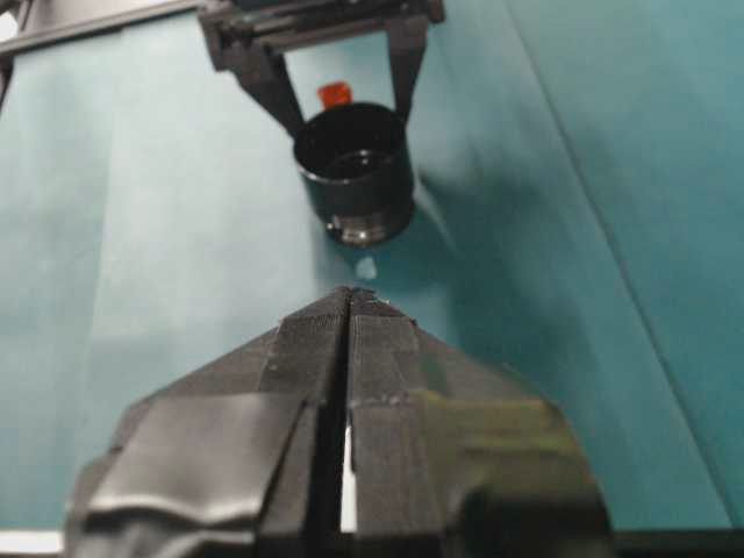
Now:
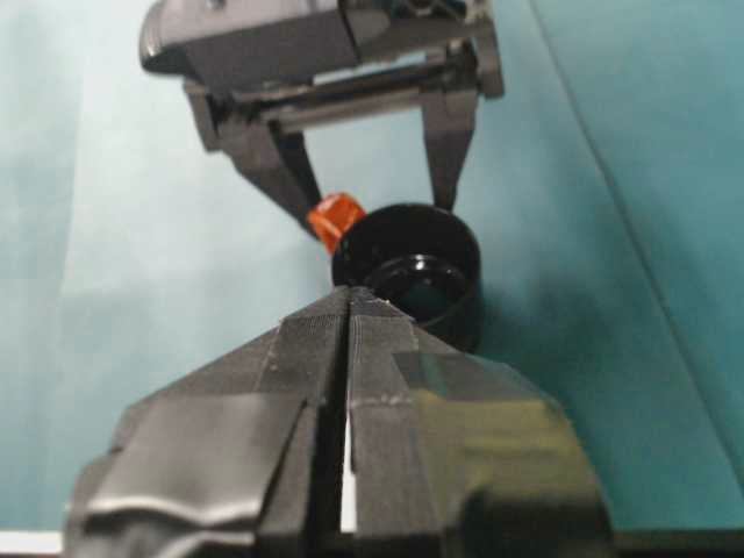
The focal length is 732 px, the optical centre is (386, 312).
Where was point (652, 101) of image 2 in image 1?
[650, 162]
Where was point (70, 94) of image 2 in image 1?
[100, 151]
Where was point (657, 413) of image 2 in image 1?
[654, 458]
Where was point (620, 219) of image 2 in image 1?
[619, 273]
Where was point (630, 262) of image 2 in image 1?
[629, 313]
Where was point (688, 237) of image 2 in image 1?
[684, 291]
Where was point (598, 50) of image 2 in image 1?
[598, 113]
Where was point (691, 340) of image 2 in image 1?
[686, 388]
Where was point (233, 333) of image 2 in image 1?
hidden
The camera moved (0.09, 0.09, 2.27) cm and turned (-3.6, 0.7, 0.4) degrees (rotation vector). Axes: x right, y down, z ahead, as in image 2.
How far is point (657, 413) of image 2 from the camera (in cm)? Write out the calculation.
Same point in image 1: (654, 458)
Lens distortion: small
Without the rotation = (654, 458) rotated by (3.6, -0.7, -0.4) degrees = (642, 408)
Shift in x = 642 − 657 = -15 px
Pixels from centre = 642 − 386 = 256 px
Depth = (focal length × move right − pixels from centre × move ahead) ÷ shift = (732 × 0.09 − 256 × 2.27) ÷ (-15) = (65.88 − 581.12) ÷ (-15) = -515.24 ÷ (-15) = 34.3 cm
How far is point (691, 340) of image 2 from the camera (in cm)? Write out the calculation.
Same point in image 1: (686, 388)
Lens distortion: small
Without the rotation = (686, 388) rotated by (3.6, -0.7, -0.4) degrees = (675, 339)
Shift in x = 675 − 691 = -16 px
Pixels from centre = 675 − 386 = 289 px
Depth = (focal length × move right − pixels from centre × move ahead) ÷ shift = (732 × 0.09 − 289 × 2.27) ÷ (-16) = (65.88 − 656.03) ÷ (-16) = -590.15 ÷ (-16) = 36.9 cm
